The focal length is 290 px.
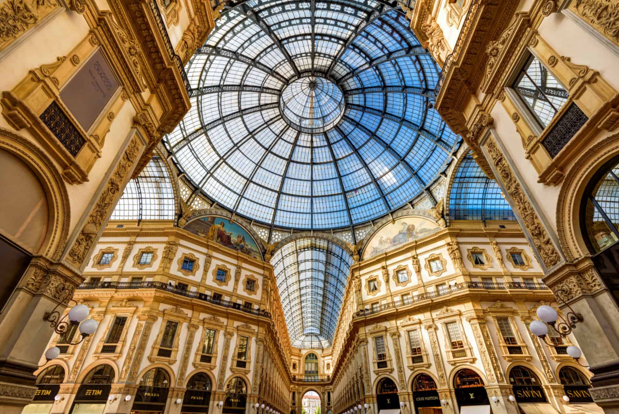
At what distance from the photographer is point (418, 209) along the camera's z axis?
3464 centimetres

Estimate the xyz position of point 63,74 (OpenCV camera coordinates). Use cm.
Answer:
(-724, -392, 844)

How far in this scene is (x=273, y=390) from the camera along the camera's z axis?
40205 millimetres

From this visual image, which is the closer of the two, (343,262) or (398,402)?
(398,402)

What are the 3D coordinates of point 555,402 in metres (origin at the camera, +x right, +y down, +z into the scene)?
(18.15, 14.45, 21.07)

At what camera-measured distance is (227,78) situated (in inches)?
1236

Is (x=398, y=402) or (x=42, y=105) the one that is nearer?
(x=42, y=105)

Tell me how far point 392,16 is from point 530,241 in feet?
79.0

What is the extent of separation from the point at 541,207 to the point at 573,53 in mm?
4730

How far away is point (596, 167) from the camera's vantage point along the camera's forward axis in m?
7.90

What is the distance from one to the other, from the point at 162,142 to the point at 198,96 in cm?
604

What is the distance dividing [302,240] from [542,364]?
2976 centimetres

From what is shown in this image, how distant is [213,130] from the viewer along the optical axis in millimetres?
34045

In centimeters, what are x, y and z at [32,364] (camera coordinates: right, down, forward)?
(-716, 405, 742)

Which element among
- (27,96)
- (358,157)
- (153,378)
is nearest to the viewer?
(27,96)

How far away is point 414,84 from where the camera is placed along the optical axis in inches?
1211

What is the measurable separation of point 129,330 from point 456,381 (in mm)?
27452

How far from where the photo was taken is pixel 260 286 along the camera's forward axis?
1369 inches

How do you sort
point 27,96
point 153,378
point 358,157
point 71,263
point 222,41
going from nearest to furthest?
point 27,96 < point 71,263 < point 153,378 < point 222,41 < point 358,157

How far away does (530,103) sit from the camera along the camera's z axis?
1056 cm

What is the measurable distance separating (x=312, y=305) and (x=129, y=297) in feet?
167

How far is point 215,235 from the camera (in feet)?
110

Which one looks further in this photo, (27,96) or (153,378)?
(153,378)
